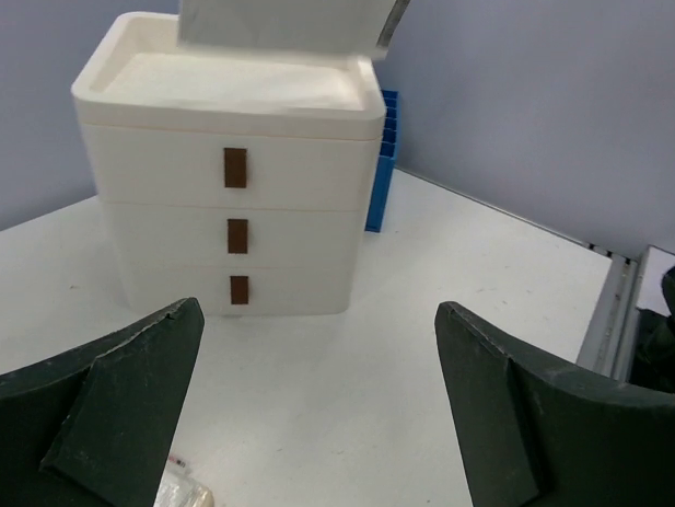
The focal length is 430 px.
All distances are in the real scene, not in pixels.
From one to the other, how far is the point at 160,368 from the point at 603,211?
0.82m

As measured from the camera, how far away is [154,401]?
0.11 meters

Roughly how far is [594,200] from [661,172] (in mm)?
101

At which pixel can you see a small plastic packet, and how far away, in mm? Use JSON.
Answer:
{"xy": [182, 500], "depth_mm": 341}

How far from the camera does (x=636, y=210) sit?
2.372ft

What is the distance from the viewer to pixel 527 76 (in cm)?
72.6

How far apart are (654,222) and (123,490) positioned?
0.85m

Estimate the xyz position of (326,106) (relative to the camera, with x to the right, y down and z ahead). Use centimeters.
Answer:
(-1.1, -14.1, 41.6)

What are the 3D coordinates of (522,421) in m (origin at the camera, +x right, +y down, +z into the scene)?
(0.035, 0.032, 0.082)

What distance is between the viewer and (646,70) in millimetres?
637

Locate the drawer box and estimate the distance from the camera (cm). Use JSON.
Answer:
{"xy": [231, 170], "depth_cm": 38.9}

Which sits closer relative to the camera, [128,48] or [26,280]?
[128,48]

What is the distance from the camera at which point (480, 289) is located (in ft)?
1.98

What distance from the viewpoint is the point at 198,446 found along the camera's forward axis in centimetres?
38.4

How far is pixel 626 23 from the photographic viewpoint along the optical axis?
626 mm

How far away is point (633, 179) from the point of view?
0.70 meters

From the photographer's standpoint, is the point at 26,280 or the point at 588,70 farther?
the point at 588,70

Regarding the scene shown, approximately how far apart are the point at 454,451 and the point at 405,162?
64.9cm

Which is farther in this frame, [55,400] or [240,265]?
[240,265]
